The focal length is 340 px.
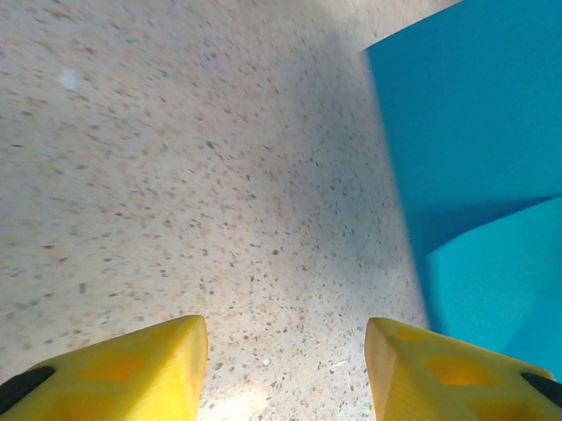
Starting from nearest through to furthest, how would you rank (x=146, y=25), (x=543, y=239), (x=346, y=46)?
1. (x=543, y=239)
2. (x=146, y=25)
3. (x=346, y=46)

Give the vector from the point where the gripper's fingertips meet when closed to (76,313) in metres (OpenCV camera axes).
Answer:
(-0.087, 0.009, 0.050)

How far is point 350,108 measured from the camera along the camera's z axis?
0.277 m

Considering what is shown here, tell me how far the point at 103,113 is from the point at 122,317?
9.6 cm

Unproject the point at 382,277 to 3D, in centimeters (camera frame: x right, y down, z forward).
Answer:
(7.9, 5.3, 26.6)

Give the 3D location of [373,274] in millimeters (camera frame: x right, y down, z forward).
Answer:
(70, 49, 260)

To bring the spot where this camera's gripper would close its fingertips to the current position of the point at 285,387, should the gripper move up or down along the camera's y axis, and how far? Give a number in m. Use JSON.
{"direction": "down", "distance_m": 0.069}

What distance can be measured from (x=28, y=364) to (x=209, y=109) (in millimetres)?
147

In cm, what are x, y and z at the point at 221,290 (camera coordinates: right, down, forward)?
(-3.2, 4.3, 18.4)

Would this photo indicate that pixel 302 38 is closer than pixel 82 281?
No

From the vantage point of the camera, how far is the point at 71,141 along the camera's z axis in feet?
0.500

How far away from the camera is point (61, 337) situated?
5.45 inches

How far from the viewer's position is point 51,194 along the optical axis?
14.5 cm

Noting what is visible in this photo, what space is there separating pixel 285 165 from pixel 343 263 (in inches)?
3.18

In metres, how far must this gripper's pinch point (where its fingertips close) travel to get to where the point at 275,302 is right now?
0.112

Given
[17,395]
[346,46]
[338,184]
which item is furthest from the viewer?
[346,46]

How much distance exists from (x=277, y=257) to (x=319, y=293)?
0.132 ft

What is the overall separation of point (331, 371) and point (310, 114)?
0.579 feet

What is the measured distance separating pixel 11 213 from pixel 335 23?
26.5 centimetres

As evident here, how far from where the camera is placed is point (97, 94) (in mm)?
162

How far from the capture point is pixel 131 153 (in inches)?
6.59

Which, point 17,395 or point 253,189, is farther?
point 253,189

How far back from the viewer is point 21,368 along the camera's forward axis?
129 millimetres

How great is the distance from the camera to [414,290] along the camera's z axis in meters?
0.287

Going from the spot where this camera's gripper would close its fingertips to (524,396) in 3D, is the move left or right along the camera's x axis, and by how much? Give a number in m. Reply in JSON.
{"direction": "right", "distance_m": 0.040}

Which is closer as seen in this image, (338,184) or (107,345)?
(107,345)

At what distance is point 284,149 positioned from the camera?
227mm
